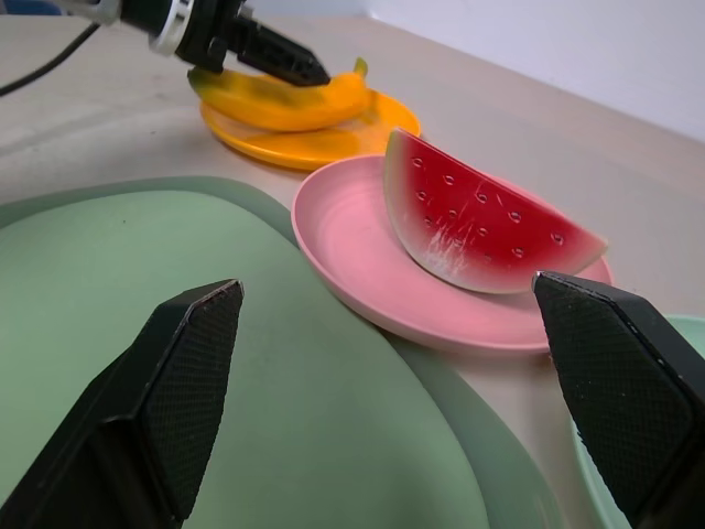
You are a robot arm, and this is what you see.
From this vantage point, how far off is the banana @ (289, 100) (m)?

0.352 m

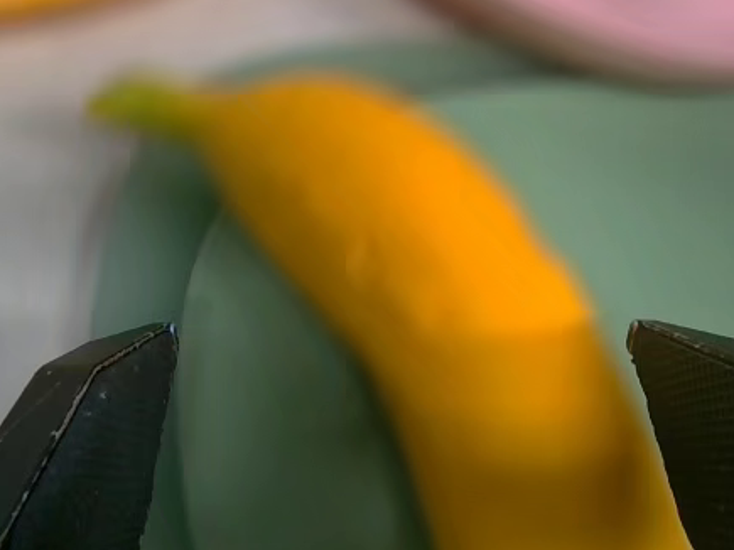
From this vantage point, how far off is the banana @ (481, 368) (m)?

0.108 m

